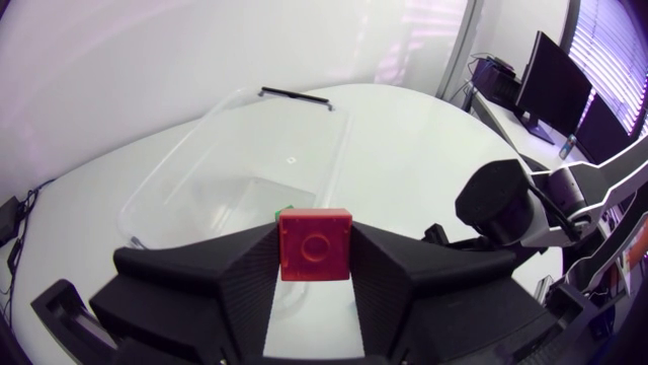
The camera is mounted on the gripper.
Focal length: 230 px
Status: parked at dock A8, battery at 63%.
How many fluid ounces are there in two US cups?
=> Two US cups hold 16 US fluid ounces.
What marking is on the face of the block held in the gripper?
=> A raised ring shape
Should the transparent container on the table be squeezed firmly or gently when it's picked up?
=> Gently
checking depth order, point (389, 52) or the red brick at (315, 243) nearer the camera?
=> red brick at (315, 243)
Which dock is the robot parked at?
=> Dock A8
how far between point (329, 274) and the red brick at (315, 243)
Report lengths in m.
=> 0.017
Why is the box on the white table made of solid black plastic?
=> The box isn't black; it is made of clear, see-through plastic.
